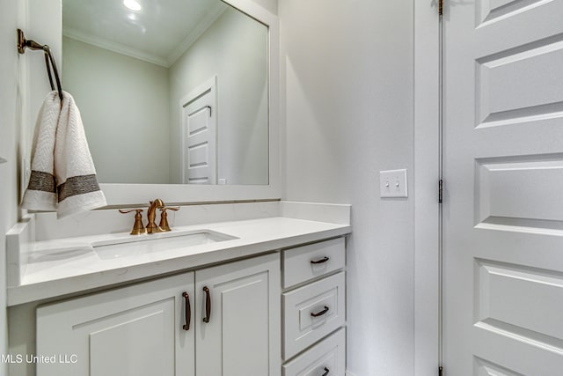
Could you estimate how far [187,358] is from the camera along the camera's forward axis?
2.37 ft

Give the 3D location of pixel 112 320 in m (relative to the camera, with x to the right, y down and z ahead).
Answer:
(-0.40, 0.31, 0.62)

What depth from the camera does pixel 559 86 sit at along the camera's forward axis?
0.76m

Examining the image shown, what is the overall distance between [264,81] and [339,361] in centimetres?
155

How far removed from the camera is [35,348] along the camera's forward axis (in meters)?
0.54

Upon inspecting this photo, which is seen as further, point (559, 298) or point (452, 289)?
point (452, 289)

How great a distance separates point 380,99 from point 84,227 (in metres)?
1.30

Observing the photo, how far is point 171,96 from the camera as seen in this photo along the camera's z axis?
48.4 inches

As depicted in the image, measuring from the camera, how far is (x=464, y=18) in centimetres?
92

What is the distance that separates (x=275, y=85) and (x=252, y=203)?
0.74 m

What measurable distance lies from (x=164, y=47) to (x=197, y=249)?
0.99 m

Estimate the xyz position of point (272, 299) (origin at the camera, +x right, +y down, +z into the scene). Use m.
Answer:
(-0.03, 0.40, 0.94)

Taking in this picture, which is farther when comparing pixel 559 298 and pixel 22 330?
pixel 559 298

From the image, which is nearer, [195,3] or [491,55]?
[491,55]

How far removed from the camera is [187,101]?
1292 millimetres

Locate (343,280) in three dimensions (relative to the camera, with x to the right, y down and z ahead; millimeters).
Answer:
(294, 437, 1244)

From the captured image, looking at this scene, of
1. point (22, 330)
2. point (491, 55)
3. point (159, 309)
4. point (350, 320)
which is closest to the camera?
point (22, 330)

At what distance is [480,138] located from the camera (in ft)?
2.92

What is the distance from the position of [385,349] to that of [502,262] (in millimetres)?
590

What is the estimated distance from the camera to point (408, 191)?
106 centimetres

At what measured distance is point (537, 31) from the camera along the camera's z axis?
79cm

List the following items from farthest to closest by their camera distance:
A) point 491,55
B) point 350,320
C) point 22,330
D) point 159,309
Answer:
point 350,320
point 491,55
point 159,309
point 22,330

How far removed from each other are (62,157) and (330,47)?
1.24m
